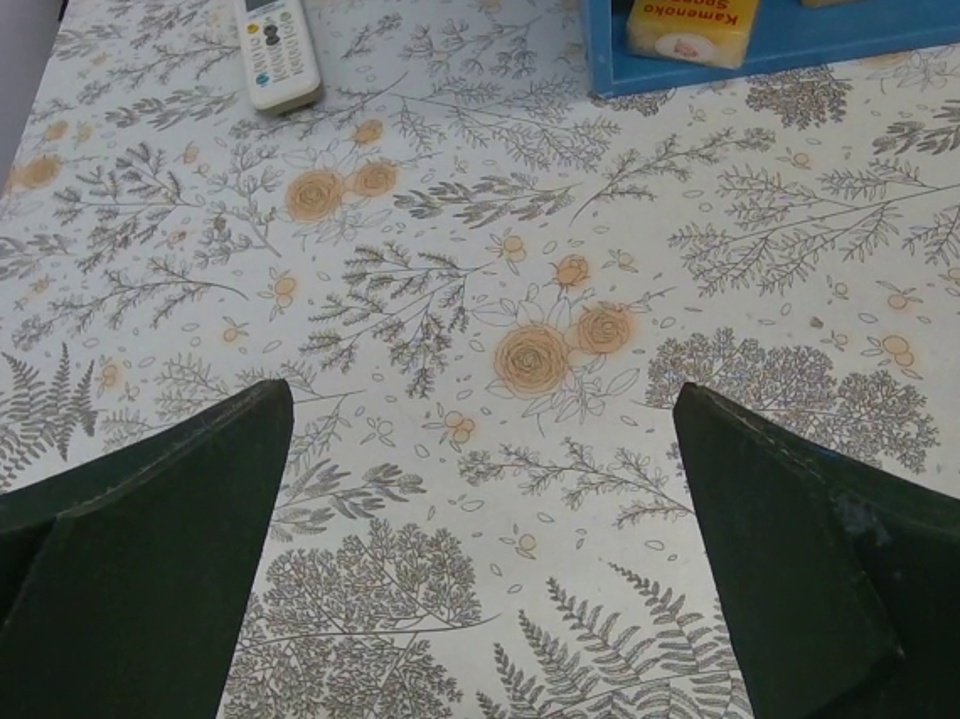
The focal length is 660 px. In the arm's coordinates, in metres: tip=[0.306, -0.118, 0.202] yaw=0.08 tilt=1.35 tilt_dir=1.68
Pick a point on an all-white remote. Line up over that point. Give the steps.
All-white remote: at (273, 29)
Spot straight below the gripper: (540, 532)
Gap right in the picture ≈ -0.176 m
Gap up in the picture ≈ 0.336 m
Picture right, in the arm's axes = (cos(yaw), sin(yaw)) = (cos(0.08), sin(0.08)) = (0.997, 0.080)
Picture up, in the arm's axes = (-sin(yaw), cos(yaw)) = (-0.080, 0.997)
Move = gap right · picture right + gap up · picture up = -0.176 · (0.997, 0.080) + 0.336 · (-0.080, 0.997) = (-0.202, 0.321) m
New position = tip + move = (0.306, -0.118) + (-0.202, 0.321) = (0.104, 0.203) m
Distance to move = √((-0.202)² + 0.321²) = 0.379 m
Already lined up (within 0.02 m)? 0.379 ≥ 0.02, so no
